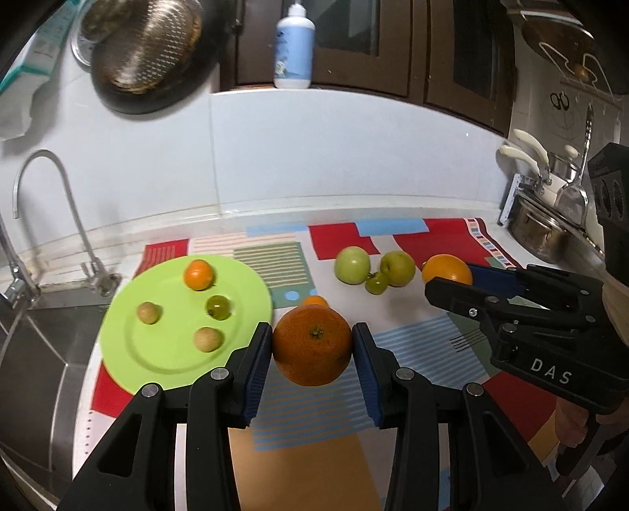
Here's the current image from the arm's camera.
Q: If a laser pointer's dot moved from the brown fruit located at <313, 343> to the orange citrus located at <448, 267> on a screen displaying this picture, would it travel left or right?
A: right
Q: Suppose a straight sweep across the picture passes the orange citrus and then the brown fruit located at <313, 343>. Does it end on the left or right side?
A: left
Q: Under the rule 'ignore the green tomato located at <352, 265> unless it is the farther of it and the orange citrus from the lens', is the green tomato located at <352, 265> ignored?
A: no
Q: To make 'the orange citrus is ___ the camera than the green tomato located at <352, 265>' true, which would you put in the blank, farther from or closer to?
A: closer to
